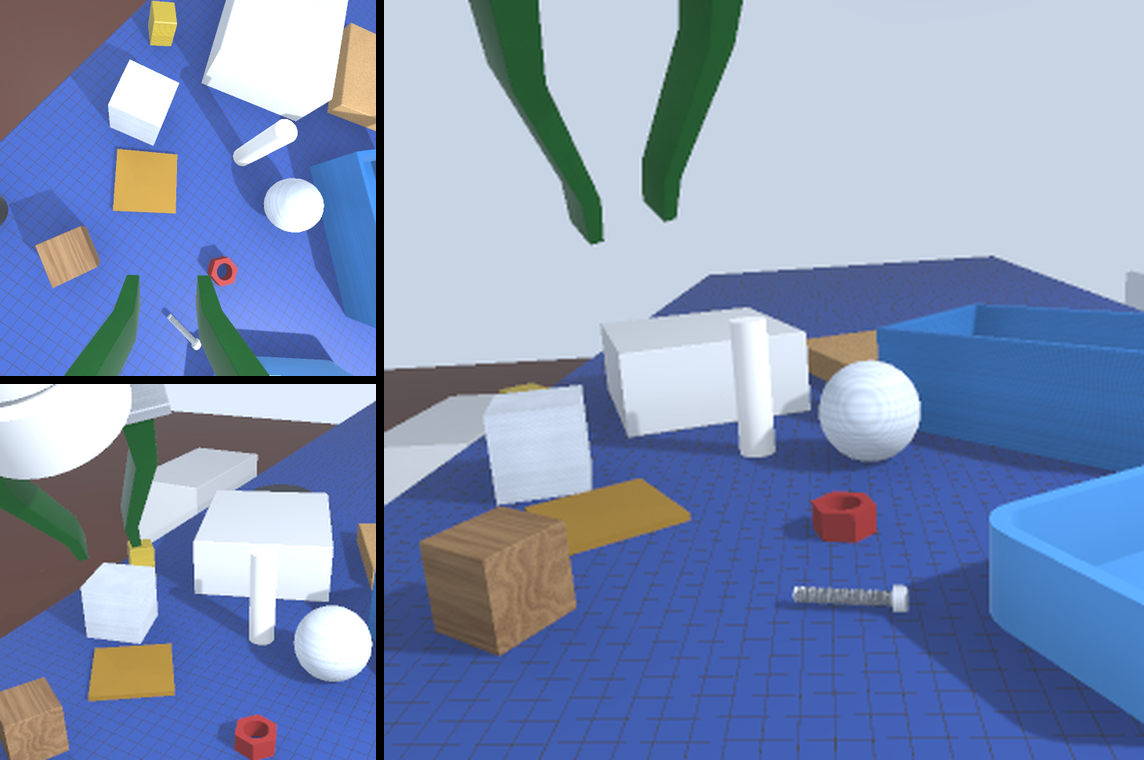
Question: Estimate depth: the cylinder at (266, 141). Use a full sentence.
Answer: From the viewpoint of this photo, the cylinder at (266, 141) is 0.230 m away.

Question: Okay, the block at (68, 256) versus the nut at (229, 273): which one's closer to the camera? Use a full sentence.
Answer: Of the block at (68, 256) and the nut at (229, 273), the camera is closer to the block.

Question: Distance of the bolt at (185, 332) relative to the surface at (345, 124)? Use a full sentence.
Answer: A straight line from the surface at (345, 124) to the bolt at (185, 332) would be 0.325 m long.

Question: depth from camera for the tile at (145, 182)
Use a full sentence.
Answer: From where the picture was taken, the tile at (145, 182) is about 0.257 m away.

Question: Give me the range from the camera to the ball at (293, 204). Use a full sentence.
Answer: In this image, the depth of the ball at (293, 204) is roughly 0.244 m.

Question: Find out if the surface at (259, 292) is farther than 0.6 m from the camera
Reply YES or NO.
Answer: NO.

Question: I want to know how far the surface at (364, 320) is from the block at (68, 256). Use a full sentence.
Answer: The vector from the surface at (364, 320) to the block at (68, 256) has a length of 0.307 m.

Question: Is the bolt at (185, 332) farther from the camera than the surface at (345, 124), or is it the other way around? Use a full sentence.
Answer: Comparing the surface at (345, 124) and the bolt at (185, 332), the more distant object is the surface at (345, 124).

